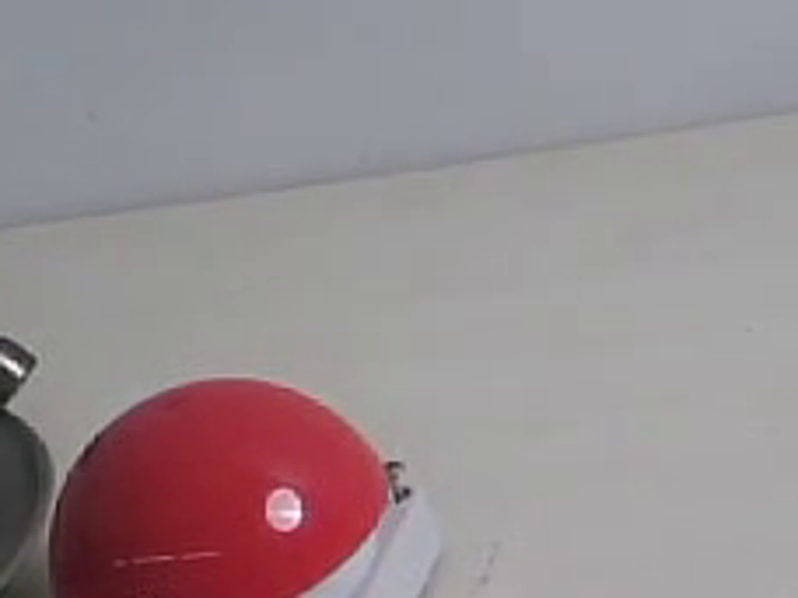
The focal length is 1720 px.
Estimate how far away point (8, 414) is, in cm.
59.7
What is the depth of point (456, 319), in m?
0.615
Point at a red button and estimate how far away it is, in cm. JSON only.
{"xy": [222, 498], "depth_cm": 43.5}
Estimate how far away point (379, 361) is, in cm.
60.6
